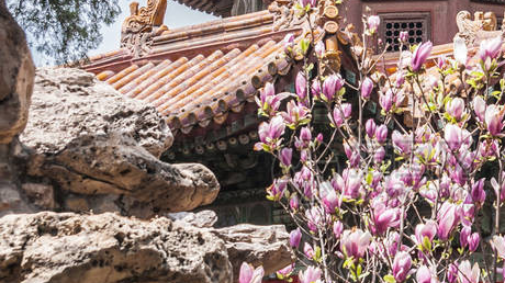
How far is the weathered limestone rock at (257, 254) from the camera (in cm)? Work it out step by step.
Endpoints: (218, 235), (288, 235)
True span ≈ 35.3 cm
Span in the image = 288 − 218 = 70 px
Focal length ≈ 1360 px
Distance = focal length × true span ÷ span in the image = 1360 × 35.3 ÷ 70 = 685.8 cm
